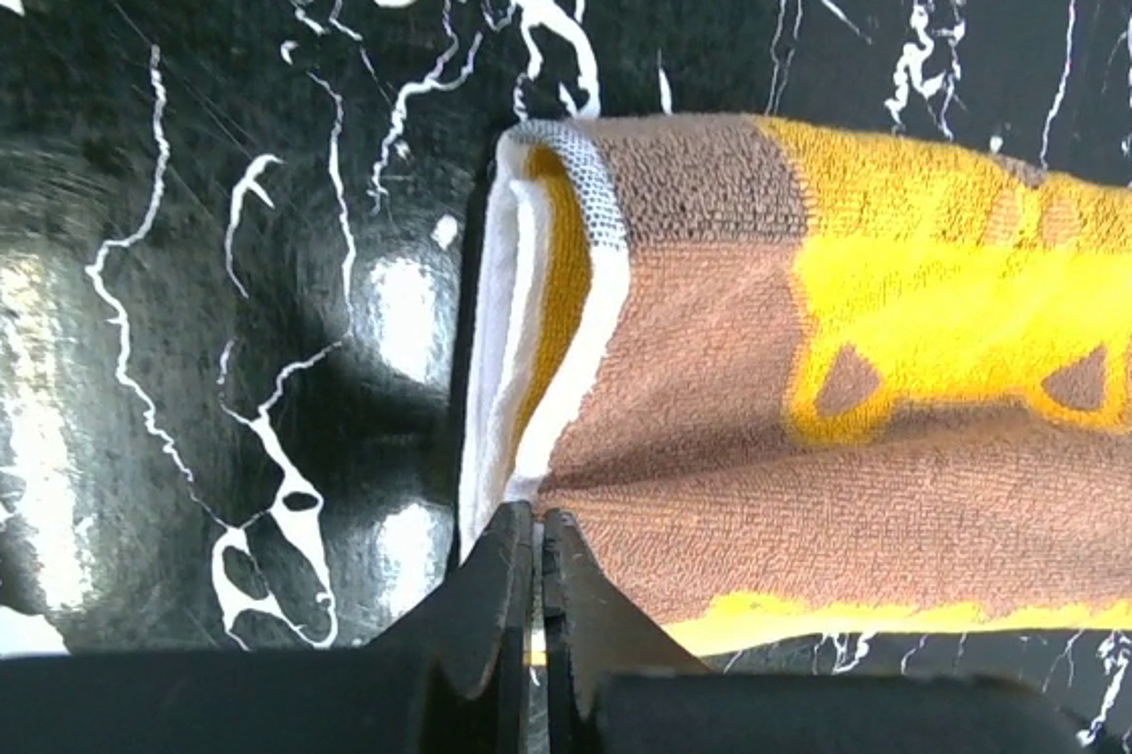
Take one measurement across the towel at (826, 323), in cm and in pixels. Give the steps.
True span: about 11.3 cm
Edges: (826, 130), (826, 631)
Apparent span = 631 - 130 = 501 px
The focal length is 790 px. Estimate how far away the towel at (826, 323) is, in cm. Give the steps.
Distance = focal length * true span / apparent span = 790 * 11.3 / 501 = 17.8 cm
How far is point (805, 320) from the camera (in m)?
0.174
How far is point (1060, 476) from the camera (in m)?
0.200
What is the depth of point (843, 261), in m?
0.166
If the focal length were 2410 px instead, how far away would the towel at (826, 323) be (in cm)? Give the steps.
Distance = focal length * true span / apparent span = 2410 * 11.3 / 501 = 54.4 cm
